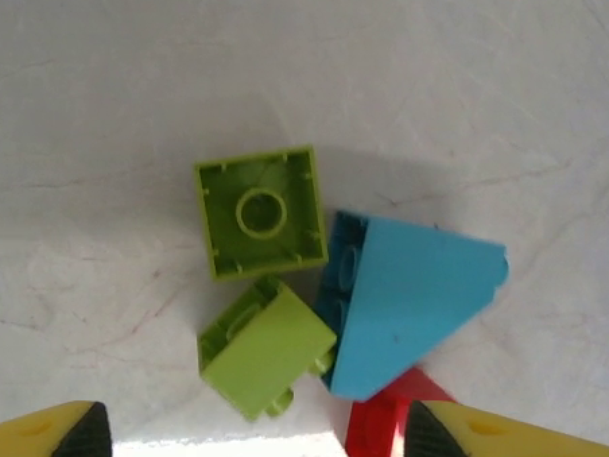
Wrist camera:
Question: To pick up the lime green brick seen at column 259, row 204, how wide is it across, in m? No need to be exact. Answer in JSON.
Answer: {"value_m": 0.03}

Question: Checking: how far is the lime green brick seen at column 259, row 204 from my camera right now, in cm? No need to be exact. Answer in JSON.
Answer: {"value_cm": 14}

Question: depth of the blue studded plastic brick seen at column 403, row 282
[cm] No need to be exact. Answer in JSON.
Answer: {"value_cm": 14}

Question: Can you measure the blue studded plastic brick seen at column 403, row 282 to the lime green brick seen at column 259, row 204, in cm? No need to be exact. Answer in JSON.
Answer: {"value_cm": 4}

